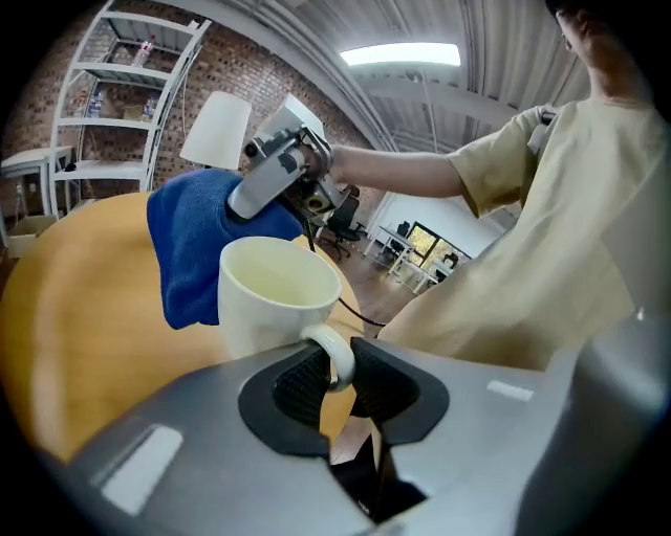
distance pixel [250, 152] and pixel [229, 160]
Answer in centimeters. 23.8 centimeters.
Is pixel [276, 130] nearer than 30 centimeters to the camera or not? Yes.
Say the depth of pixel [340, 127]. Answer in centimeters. 242.9 centimeters.
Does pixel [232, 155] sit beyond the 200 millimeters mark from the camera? Yes.
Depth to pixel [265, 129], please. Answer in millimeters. 144 millimeters.
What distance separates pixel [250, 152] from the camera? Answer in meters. 0.158 meters.
